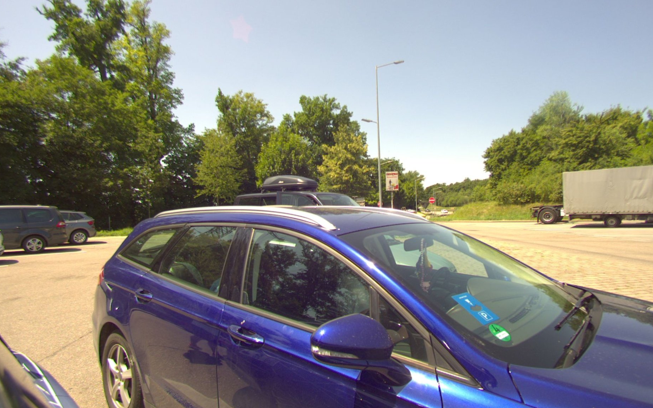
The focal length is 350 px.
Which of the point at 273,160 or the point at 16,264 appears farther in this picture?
the point at 273,160

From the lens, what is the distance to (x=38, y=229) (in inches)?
502

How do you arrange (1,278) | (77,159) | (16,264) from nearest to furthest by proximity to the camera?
(1,278), (16,264), (77,159)

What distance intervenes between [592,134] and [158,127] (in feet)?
142

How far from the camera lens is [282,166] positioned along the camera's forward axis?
34.7m

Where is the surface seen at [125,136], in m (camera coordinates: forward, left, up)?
(27.01, 15.39, 5.01)

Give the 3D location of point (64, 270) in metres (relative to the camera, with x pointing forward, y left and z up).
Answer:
(9.02, 6.70, -1.65)

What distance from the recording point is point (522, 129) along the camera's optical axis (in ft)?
162

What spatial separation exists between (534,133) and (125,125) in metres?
49.5

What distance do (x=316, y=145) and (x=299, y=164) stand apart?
39287 mm

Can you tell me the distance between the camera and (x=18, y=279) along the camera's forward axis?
25.6 ft

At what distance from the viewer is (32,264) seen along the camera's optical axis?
1023 cm

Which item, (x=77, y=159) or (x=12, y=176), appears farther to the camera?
(x=77, y=159)

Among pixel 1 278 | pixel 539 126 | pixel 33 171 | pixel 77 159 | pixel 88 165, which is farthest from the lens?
pixel 539 126

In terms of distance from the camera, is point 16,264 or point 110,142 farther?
point 110,142

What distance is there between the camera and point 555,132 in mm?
43805

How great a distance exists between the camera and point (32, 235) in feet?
42.0

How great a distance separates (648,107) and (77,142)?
55.0m

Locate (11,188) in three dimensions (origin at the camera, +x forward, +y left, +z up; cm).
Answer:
(2111, 1885, 87)

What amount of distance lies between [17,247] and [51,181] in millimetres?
15024

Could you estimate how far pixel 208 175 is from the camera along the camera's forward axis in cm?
3286

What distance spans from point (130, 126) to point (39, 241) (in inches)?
746

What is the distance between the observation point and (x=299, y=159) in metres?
34.9
